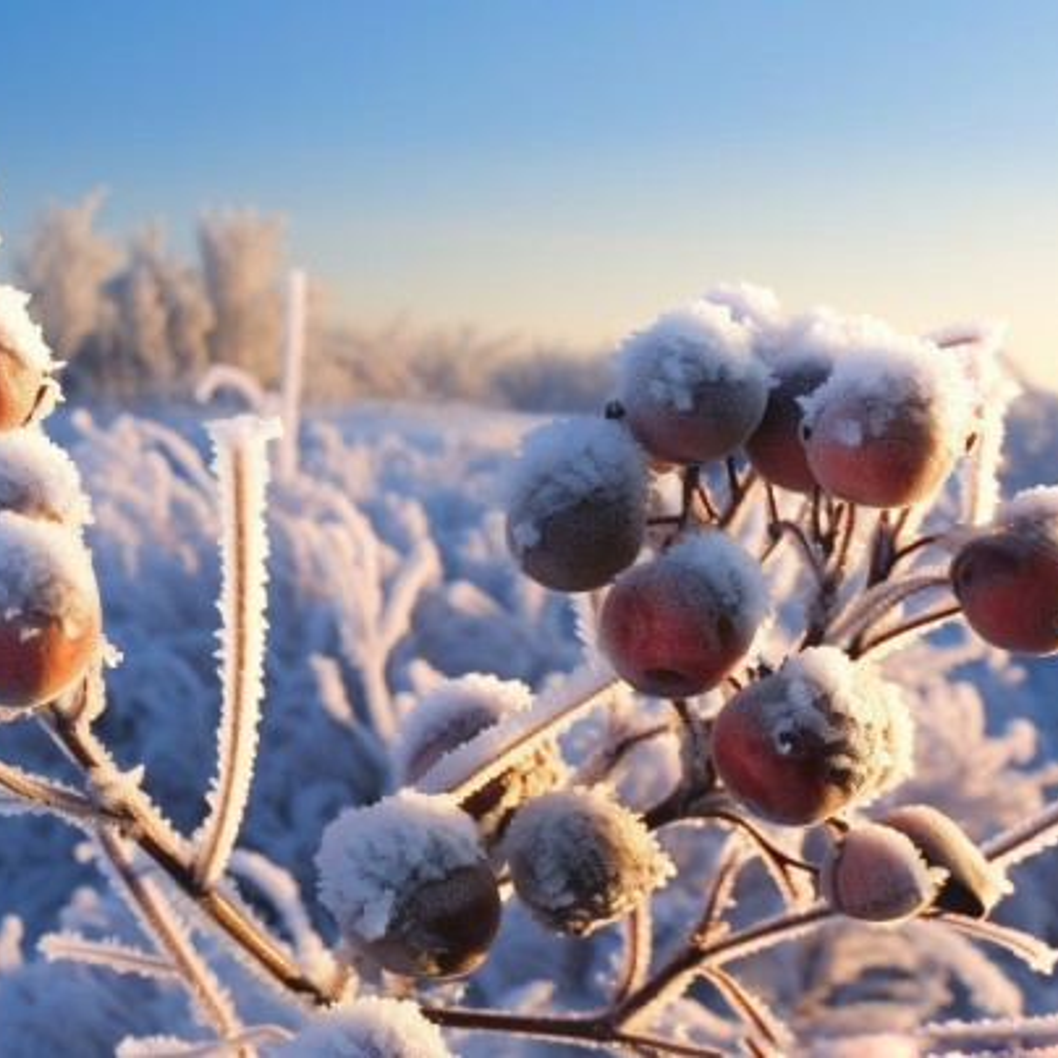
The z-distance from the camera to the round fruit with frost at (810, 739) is 17.3 cm.
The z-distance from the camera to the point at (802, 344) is 18.5 cm.
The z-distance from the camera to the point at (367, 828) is 18.1 cm.
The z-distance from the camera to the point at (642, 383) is 17.7 cm.
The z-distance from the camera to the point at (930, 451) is 17.5 cm.
